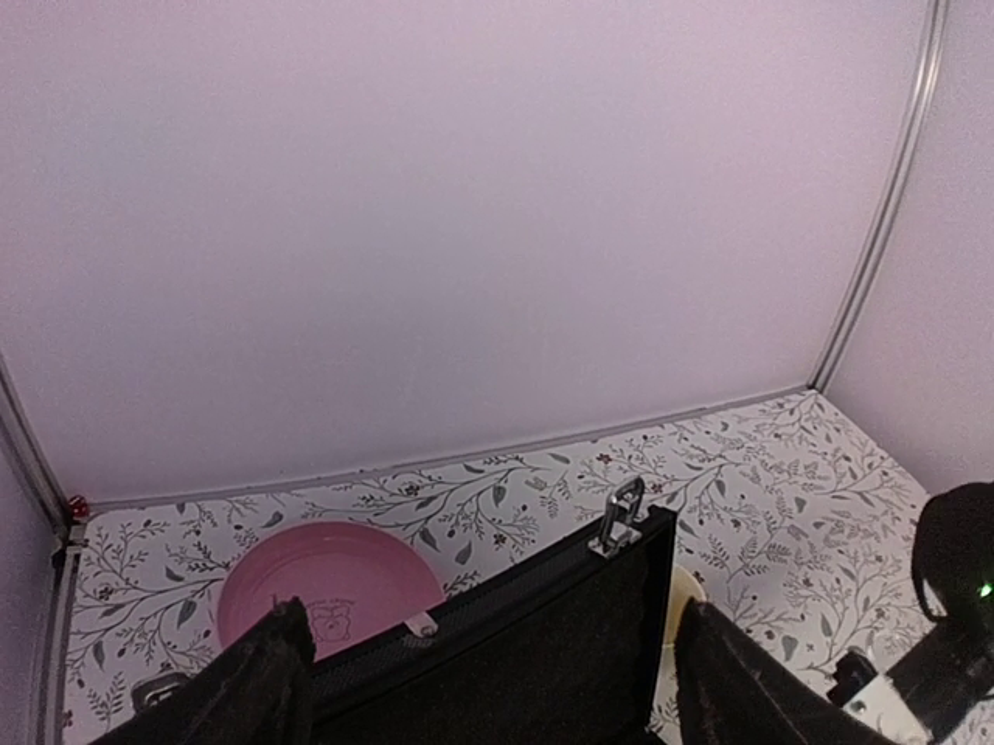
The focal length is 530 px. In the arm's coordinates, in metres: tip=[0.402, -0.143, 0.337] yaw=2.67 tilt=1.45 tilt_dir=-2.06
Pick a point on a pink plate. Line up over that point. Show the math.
Pink plate: pixel (361, 581)
Spot straight below the gripper: below the picture
Error right in the picture: about -0.080 m
Error up in the picture: about 0.221 m
Picture right, in the arm's axes = (cos(yaw), sin(yaw)) = (cos(2.67), sin(2.67)) = (-0.891, 0.454)
Picture up, in the arm's axes = (-sin(yaw), cos(yaw)) = (-0.454, -0.891)
Move = error right * picture right + error up * picture up = -0.080 * (-0.891, 0.454) + 0.221 * (-0.454, -0.891) = (-0.029, -0.233) m
Goal = tip + move = (0.402, -0.143) + (-0.029, -0.233) = (0.373, -0.376) m
Length of the move = sqrt((-0.029)^2 + (-0.233)^2) = 0.235 m
Lined up before the move (within 0.02 m)? 0.235 >= 0.02, so no
